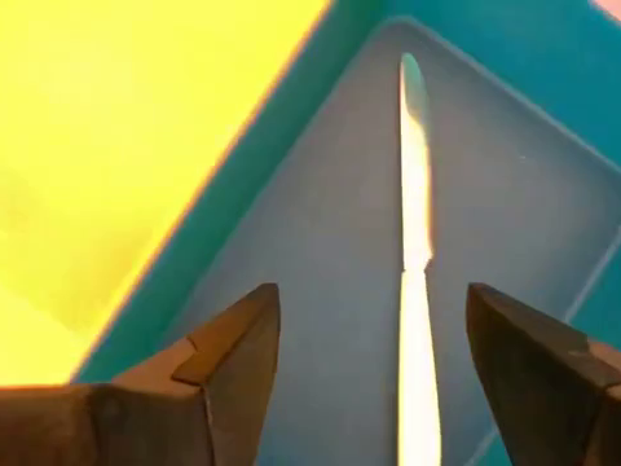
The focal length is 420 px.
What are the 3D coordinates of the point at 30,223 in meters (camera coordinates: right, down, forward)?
(-0.134, -0.005, 0.209)

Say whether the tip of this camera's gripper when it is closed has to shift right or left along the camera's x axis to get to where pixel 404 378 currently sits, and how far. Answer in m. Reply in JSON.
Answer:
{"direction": "right", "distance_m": 0.029}

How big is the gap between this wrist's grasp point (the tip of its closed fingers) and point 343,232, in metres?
0.100

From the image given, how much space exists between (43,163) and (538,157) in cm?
24.4

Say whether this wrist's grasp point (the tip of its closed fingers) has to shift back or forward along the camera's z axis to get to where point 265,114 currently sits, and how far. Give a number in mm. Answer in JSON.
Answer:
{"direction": "forward", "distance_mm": 44}

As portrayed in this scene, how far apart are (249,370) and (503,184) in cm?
17.7

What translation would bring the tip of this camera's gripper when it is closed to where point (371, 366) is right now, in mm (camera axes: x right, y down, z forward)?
(12, 49, 100)

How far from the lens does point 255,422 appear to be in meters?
0.078

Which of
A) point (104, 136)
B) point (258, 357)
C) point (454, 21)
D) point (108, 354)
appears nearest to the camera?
point (258, 357)

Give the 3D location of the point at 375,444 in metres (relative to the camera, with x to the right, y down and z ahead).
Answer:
(0.033, 0.107, 0.208)

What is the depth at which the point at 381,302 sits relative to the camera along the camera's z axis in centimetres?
20.7

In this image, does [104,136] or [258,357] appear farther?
[104,136]

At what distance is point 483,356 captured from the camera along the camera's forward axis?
0.093 metres

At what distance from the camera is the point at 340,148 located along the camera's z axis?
0.671 ft

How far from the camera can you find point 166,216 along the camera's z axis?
20.7 centimetres

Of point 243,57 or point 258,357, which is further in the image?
point 243,57

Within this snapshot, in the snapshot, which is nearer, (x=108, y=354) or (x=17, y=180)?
(x=108, y=354)

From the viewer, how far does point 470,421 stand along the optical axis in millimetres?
207

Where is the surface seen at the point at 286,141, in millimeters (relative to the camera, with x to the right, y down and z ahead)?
(-11, -43, 200)

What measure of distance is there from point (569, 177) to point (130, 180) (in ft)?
0.719

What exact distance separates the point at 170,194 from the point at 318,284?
0.084 metres

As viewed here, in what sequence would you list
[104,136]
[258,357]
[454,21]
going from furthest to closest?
[104,136] → [454,21] → [258,357]

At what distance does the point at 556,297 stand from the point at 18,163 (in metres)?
0.274

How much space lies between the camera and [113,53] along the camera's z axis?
0.678 ft

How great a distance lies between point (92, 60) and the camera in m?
0.207

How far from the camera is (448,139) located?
8.00 inches

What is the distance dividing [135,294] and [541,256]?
0.614 feet
